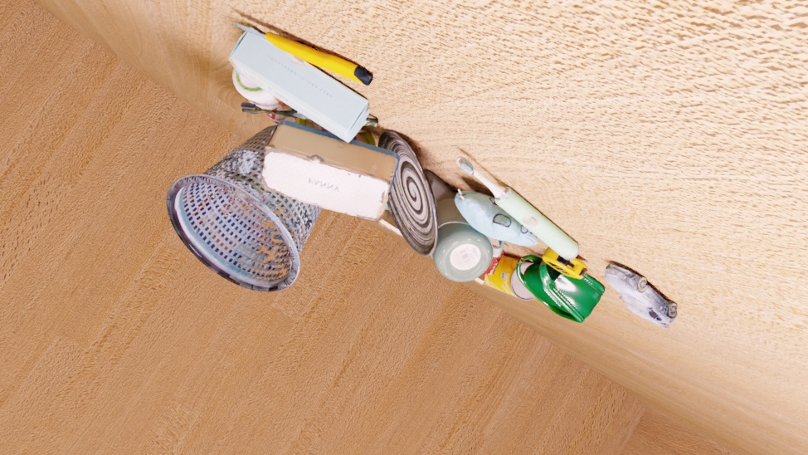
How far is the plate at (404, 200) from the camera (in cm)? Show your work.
Edge pixels: (400, 135), (420, 254)
Physical span ≈ 16.4 cm
Span in pixels = sqrt((420 - 400)^2 + (254 - 135)^2) = 121 px
Focal length ≈ 760 px
Distance = focal length * physical span / span in pixels = 760 * 16.4 / 121 = 103.0 cm
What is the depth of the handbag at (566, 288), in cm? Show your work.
Edge pixels: (516, 269), (599, 300)
Physical span ≈ 13.9 cm
Span in pixels = sqrt((599 - 516)^2 + (300 - 269)^2) = 89 px
Distance = focal length * physical span / span in pixels = 760 * 13.9 / 89 = 118.7 cm
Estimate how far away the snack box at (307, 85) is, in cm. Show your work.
Edge pixels: (235, 45), (363, 125)
Physical span ≈ 18.7 cm
Span in pixels = sqrt((363 - 235)^2 + (125 - 45)^2) = 151 px
Distance = focal length * physical span / span in pixels = 760 * 18.7 / 151 = 94.1 cm
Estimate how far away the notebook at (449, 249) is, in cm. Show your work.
Edge pixels: (384, 219), (461, 282)
Physical span ≈ 18.1 cm
Span in pixels = sqrt((461 - 384)^2 + (282 - 219)^2) = 99 px
Distance = focal length * physical span / span in pixels = 760 * 18.1 / 99 = 138.9 cm
